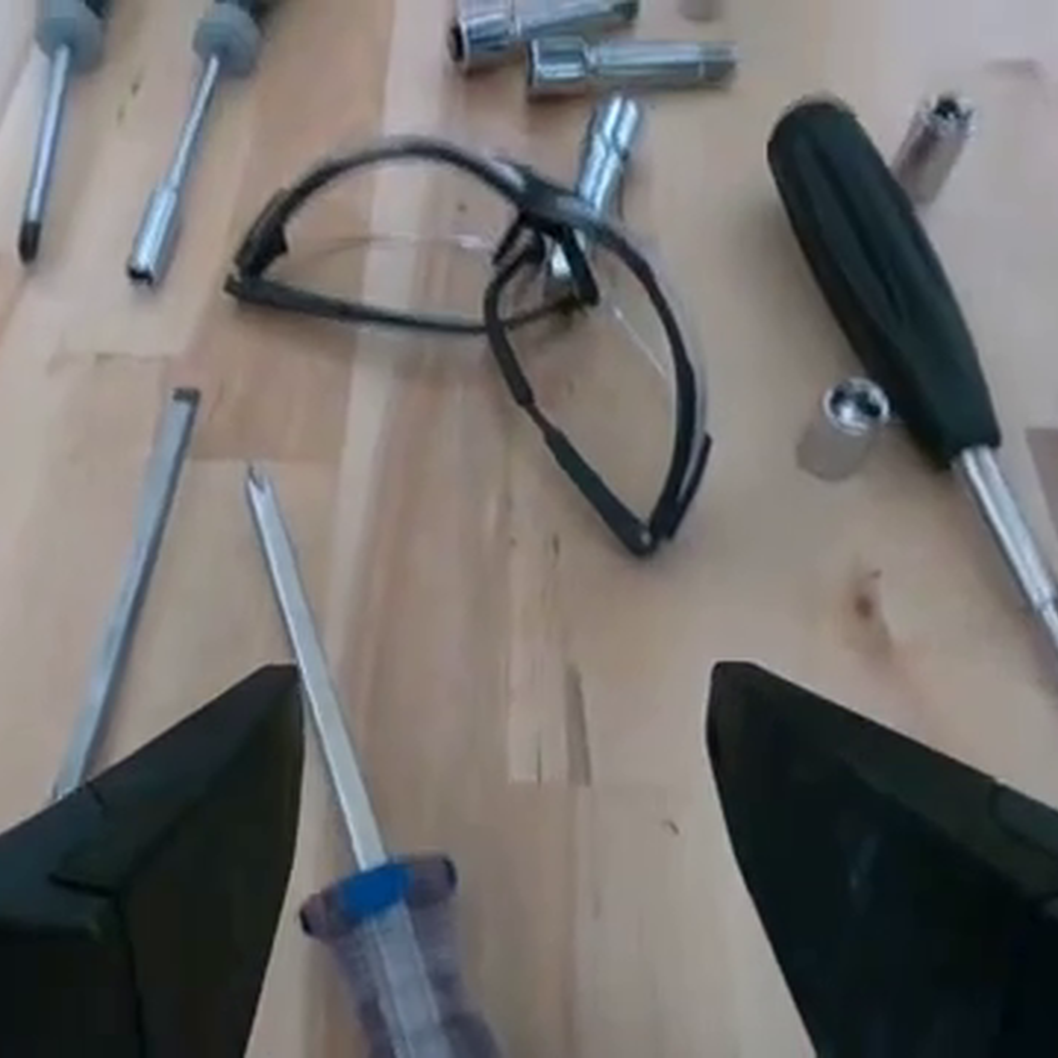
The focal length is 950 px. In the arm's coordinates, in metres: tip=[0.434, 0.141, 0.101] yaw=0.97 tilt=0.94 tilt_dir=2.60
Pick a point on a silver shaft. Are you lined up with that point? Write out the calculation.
Silver shaft: at (274, 533)
Spot straight below the gripper: (506, 895)
Error right in the picture ≈ -0.053 m
Error up in the picture ≈ 0.083 m
Picture right, in the arm's axes = (cos(yaw), sin(yaw)) = (cos(0.97), sin(0.97)) = (0.565, 0.825)
Picture up, in the arm's axes = (-sin(yaw), cos(yaw)) = (-0.825, 0.565)
Move = error right × picture right + error up × picture up = -0.053 × (0.565, 0.825) + 0.083 × (-0.825, 0.565) = (-0.098, 0.003) m
Goal = tip + move = (0.434, 0.141) + (-0.098, 0.003) = (0.336, 0.144) m
Distance to move = √((-0.098)² + 0.003²) = 0.098 m
Lined up (within 0.02 m)? 0.098 ≥ 0.02, so no
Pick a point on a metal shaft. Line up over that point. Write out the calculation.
Metal shaft: at (980, 468)
Spot straight below the gripper: (506, 895)
Error right in the picture ≈ 0.120 m
Error up in the picture ≈ 0.096 m
Picture right, in the arm's axes = (cos(yaw), sin(yaw)) = (cos(0.97), sin(0.97)) = (0.565, 0.825)
Picture up, in the arm's axes = (-sin(yaw), cos(yaw)) = (-0.825, 0.565)
Move = error right × picture right + error up × picture up = 0.120 × (0.565, 0.825) + 0.096 × (-0.825, 0.565) = (-0.011, 0.153) m
Goal = tip + move = (0.434, 0.141) + (-0.011, 0.153) = (0.423, 0.294) m
Distance to move = √((-0.011)² + 0.153²) = 0.153 m
Already lined up (within 0.02 m)? 0.153 ≥ 0.02, so no
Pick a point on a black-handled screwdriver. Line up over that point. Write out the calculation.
Black-handled screwdriver: at (862, 236)
Spot straight below the gripper: (506, 895)
Error right in the picture ≈ 0.102 m
Error up in the picture ≈ 0.159 m
Picture right, in the arm's axes = (cos(yaw), sin(yaw)) = (cos(0.97), sin(0.97)) = (0.565, 0.825)
Picture up, in the arm's axes = (-sin(yaw), cos(yaw)) = (-0.825, 0.565)
Move = error right × picture right + error up × picture up = 0.102 × (0.565, 0.825) + 0.159 × (-0.825, 0.565) = (-0.074, 0.174) m
Goal = tip + move = (0.434, 0.141) + (-0.074, 0.174) = (0.360, 0.315) m
Distance to move = √((-0.074)² + 0.174²) = 0.189 m
Already lined up (within 0.02 m)? 0.189 ≥ 0.02, so no
